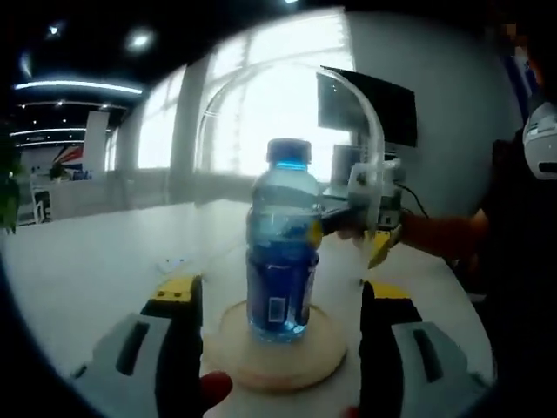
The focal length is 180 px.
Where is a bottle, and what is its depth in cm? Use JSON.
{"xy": [283, 217], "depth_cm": 13.3}
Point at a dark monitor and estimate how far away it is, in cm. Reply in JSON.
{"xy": [393, 104], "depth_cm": 81.6}
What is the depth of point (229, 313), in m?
0.201
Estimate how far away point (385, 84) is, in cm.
79.1
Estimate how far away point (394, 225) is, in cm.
20.5
